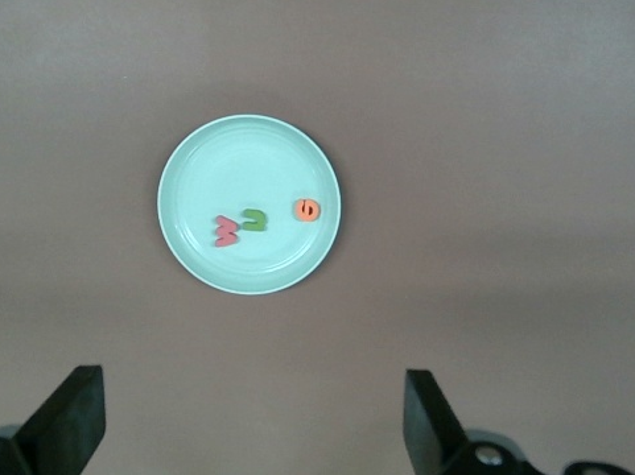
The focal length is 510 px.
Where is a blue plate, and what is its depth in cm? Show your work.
Location: (238, 165)
Endpoints: (157, 204), (339, 204)
Size in pixels = 339 − 157 = 182 px
Actual size ≈ 19.9 cm
Distance from the camera = focal length × actual size ÷ size in pixels = 510 × 19.9 ÷ 182 = 55.8 cm
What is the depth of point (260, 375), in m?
0.614
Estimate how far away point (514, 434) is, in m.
0.613
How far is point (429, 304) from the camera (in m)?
0.590
